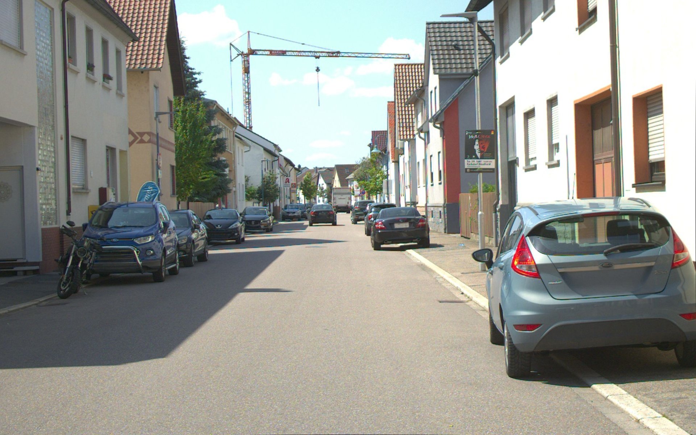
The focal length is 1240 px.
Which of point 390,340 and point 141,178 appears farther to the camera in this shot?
point 141,178

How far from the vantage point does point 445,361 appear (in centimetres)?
1183

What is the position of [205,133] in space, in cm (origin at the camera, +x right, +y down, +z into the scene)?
(-755, -424, 6687)

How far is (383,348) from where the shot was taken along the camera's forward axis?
12849mm

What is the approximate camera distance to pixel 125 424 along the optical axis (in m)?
8.47

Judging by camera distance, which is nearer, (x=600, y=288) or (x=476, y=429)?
(x=476, y=429)

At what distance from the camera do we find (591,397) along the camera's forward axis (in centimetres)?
962

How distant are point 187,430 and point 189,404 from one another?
0.92 m

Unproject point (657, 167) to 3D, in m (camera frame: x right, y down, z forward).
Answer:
(4.52, -0.66, 18.00)

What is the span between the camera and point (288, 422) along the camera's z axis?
28.2 feet

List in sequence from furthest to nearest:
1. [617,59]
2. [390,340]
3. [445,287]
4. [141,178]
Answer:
[141,178] → [445,287] → [617,59] → [390,340]

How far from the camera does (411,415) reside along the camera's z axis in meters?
8.92

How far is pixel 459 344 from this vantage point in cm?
1331

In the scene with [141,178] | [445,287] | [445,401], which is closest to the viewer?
[445,401]

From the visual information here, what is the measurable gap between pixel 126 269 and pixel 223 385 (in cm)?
1460

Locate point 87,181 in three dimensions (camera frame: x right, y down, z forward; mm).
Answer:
(-6750, -836, 32530)

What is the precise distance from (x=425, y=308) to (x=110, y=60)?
19886mm

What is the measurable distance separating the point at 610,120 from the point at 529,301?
42.8ft

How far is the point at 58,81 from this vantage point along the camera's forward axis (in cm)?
2921

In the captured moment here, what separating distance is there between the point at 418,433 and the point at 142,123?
1501 inches

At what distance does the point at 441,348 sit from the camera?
13.0 metres

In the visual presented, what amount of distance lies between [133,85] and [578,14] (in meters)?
19.4

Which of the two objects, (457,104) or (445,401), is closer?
(445,401)
